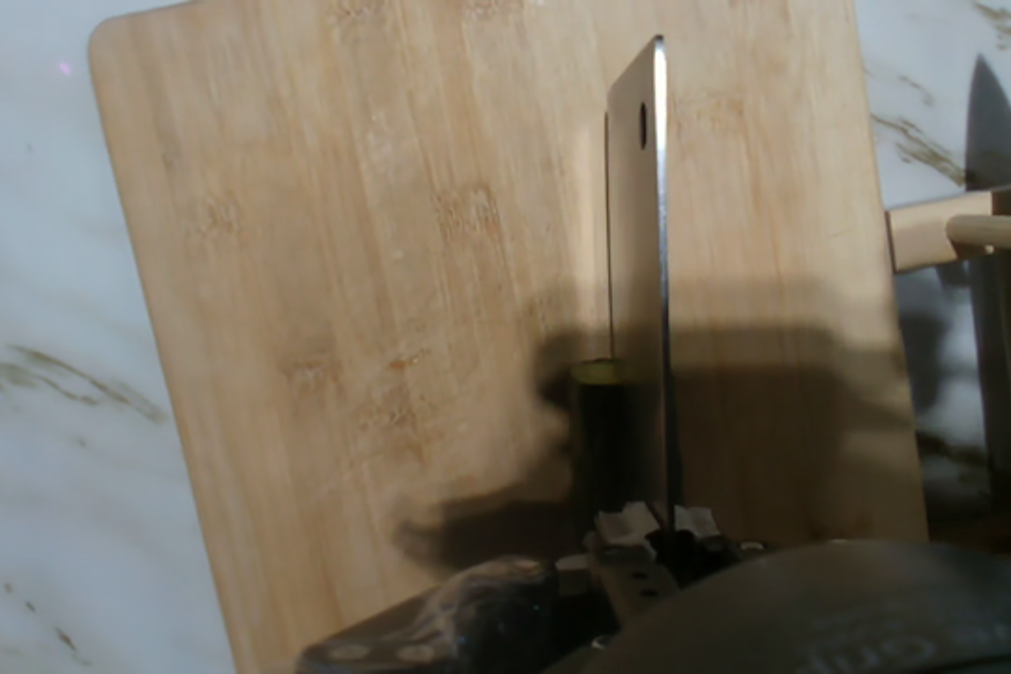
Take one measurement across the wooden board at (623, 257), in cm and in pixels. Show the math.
Real size ≈ 23.2 cm
Opposite edges: (160, 350), (878, 207)
Apparent size = √((878 − 160)² + (350 − 207)²) = 732 px
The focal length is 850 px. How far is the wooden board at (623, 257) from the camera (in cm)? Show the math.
Depth = focal length × real size / apparent size = 850 × 23.2 / 732 = 26.9 cm
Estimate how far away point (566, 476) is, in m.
0.28
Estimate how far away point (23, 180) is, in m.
0.29
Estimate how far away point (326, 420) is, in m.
0.28
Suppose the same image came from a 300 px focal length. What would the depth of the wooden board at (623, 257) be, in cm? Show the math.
Depth = focal length × real size / apparent size = 300 × 23.2 / 732 = 9.5 cm
